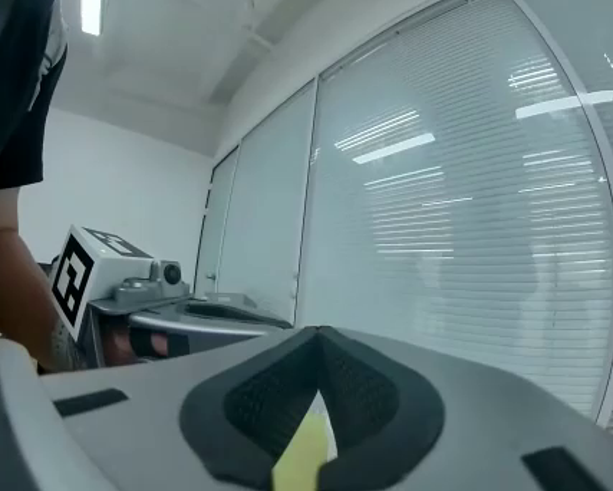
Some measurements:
1. camera to the surface at (x=260, y=266) distance pls
1.28 meters
2. How far is the surface at (x=158, y=241) to the surface at (x=261, y=117)?
1.79 meters
3. camera to the surface at (x=261, y=117) distance pls
1.59 meters
4. depth from camera for the surface at (x=306, y=75)
1.18 meters
5. Verify: the surface at (x=359, y=141) has smaller depth from the camera than the surface at (x=220, y=250). True or false?
true
6. Please determine whether the surface at (x=158, y=241) is closer to the camera than the surface at (x=365, y=138). True or false?
false
7. How distant is the surface at (x=359, y=141) from the surface at (x=306, y=75)?
0.81 meters
